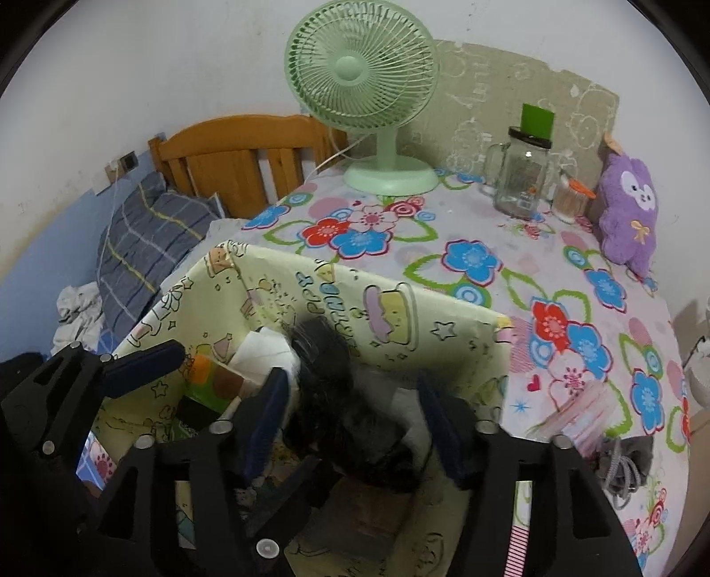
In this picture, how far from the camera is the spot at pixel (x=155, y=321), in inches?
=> 5.4 in
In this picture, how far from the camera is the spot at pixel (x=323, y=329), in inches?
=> 6.5 in
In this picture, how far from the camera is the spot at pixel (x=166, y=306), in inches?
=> 5.7 in
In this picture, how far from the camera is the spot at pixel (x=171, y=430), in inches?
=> 5.7 in
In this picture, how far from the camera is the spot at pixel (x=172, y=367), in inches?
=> 5.0 in
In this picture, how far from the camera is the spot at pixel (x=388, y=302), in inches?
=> 5.7 in
